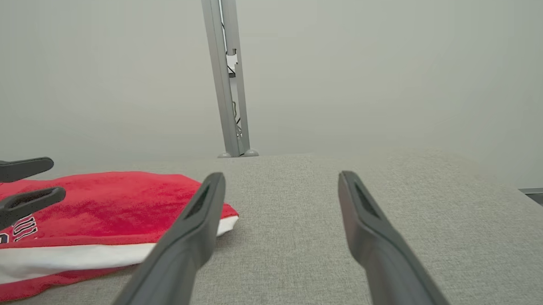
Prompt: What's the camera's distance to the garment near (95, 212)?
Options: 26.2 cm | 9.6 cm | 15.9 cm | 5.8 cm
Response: 26.2 cm

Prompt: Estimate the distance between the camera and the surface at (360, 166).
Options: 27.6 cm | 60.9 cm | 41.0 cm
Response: 41.0 cm

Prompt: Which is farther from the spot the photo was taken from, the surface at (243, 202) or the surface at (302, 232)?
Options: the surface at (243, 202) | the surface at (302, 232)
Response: the surface at (243, 202)

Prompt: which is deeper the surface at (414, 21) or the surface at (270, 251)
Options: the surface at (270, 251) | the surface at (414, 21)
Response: the surface at (414, 21)

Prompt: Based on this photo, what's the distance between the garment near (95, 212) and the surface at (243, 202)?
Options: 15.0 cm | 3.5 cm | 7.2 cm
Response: 15.0 cm

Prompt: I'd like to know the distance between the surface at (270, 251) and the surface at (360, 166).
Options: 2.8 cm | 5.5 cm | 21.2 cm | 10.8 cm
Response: 21.2 cm

